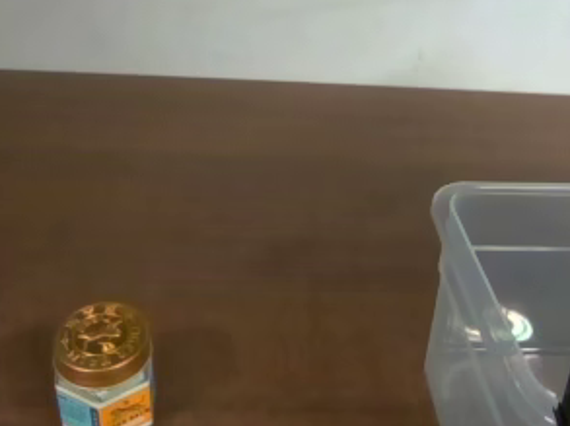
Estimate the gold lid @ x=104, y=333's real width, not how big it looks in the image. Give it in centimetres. My estimate is 3.9 cm.
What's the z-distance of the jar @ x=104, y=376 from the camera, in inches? Close to 9.9 in.
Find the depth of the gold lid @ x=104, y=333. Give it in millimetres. Approximately 263 mm.
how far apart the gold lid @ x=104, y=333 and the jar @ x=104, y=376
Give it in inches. roughly 0.7 in
